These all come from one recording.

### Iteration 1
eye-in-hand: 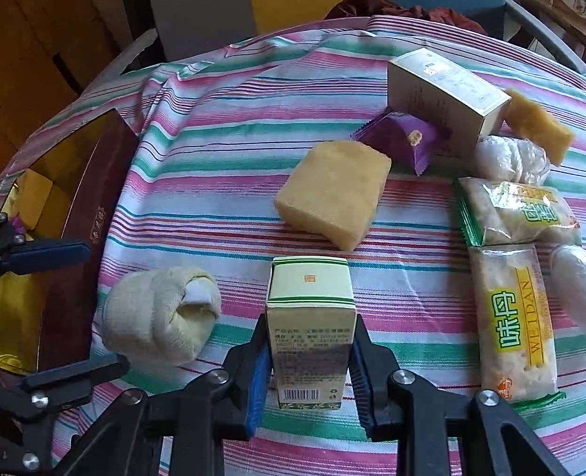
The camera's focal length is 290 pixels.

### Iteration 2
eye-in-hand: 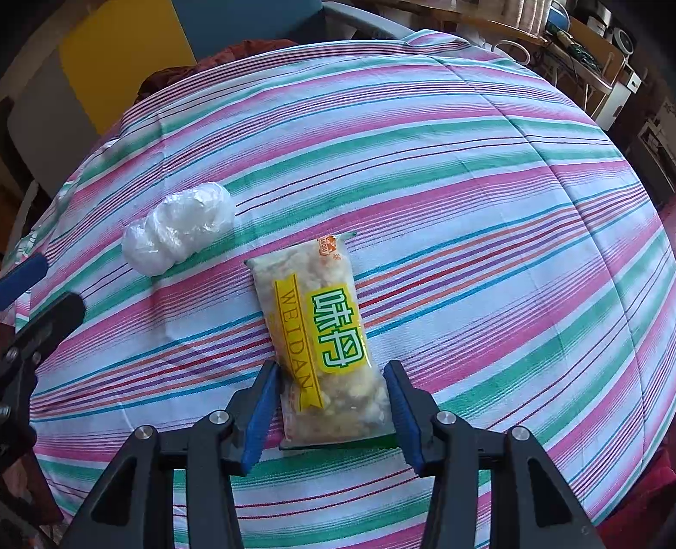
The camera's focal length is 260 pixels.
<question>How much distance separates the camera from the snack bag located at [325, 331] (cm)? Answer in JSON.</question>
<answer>{"value_cm": 10.2}</answer>
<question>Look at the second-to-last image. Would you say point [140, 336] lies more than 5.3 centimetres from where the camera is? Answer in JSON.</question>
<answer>{"value": true}</answer>
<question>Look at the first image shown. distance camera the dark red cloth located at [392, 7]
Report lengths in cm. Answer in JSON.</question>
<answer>{"value_cm": 40.2}</answer>
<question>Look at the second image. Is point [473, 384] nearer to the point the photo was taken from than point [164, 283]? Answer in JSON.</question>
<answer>{"value": true}</answer>
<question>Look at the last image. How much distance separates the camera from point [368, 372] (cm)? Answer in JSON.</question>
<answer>{"value_cm": 9.6}</answer>
